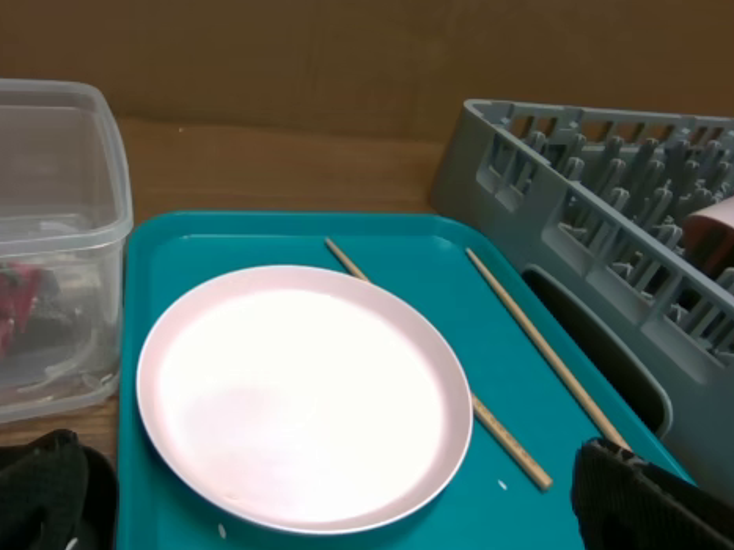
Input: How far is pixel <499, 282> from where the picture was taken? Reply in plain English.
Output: Roughly 42.7 cm.
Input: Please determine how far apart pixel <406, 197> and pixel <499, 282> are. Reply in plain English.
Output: Looks like 15.0 cm.
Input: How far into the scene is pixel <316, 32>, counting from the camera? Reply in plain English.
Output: The camera is 54.3 cm from pixel <316, 32>.
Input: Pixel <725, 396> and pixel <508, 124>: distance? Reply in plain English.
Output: Somewhere around 31.1 cm.
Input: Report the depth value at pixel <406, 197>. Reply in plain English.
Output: Around 53.0 cm.
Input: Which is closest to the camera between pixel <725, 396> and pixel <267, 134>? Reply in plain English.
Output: It's pixel <725, 396>.
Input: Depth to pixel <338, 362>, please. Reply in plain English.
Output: Roughly 31.6 cm from the viewpoint.
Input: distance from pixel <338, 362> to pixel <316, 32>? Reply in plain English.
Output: Straight line: 38.9 cm.
